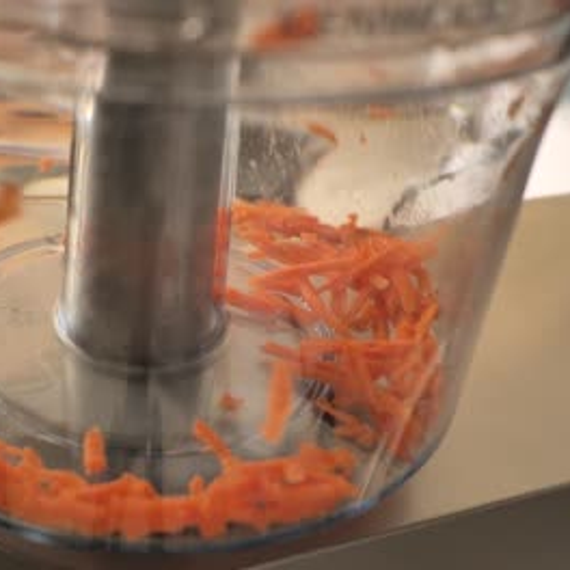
Query: Find the distance between the grated carrot at 279,402 and the camera.
Result: 47.9 centimetres.
